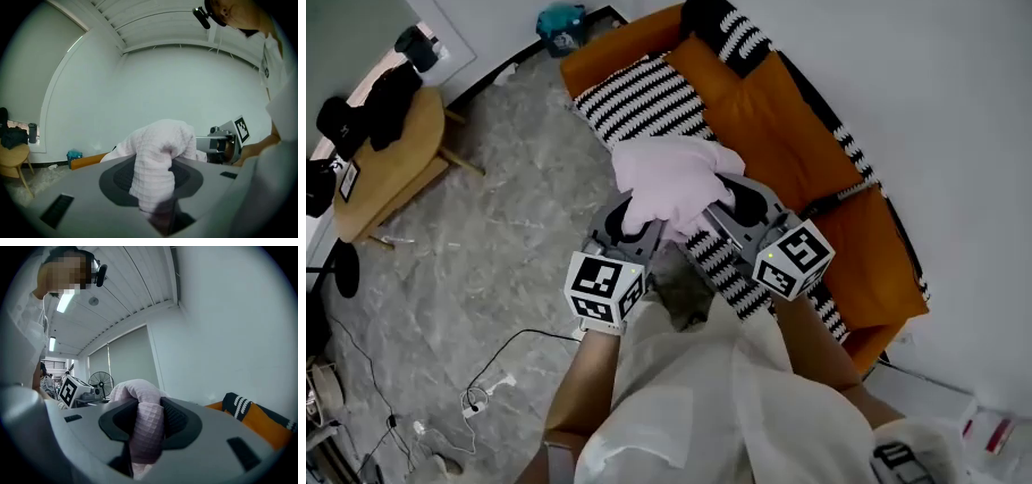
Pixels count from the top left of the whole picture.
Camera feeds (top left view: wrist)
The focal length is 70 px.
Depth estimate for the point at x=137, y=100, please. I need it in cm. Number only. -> 105.6
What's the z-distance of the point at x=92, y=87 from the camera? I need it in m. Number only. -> 1.020
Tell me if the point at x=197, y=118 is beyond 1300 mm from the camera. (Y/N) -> N
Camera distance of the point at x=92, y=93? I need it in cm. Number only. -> 103.4
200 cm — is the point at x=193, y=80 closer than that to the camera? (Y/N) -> Y
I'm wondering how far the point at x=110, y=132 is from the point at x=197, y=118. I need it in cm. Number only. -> 135.4
